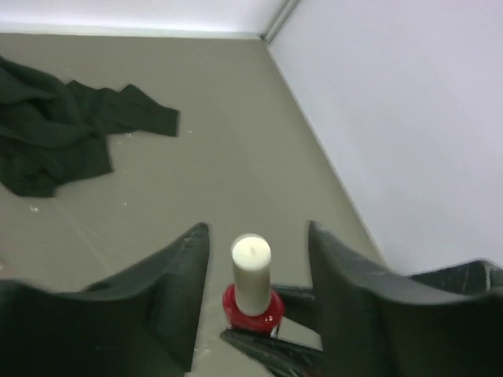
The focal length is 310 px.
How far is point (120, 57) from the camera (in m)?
0.571
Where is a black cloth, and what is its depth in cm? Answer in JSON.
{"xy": [56, 123], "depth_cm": 41.1}
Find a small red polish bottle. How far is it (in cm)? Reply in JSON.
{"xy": [254, 308], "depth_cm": 13.7}
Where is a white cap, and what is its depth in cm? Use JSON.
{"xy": [250, 247], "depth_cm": 11.6}
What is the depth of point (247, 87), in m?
0.708
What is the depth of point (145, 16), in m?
0.612
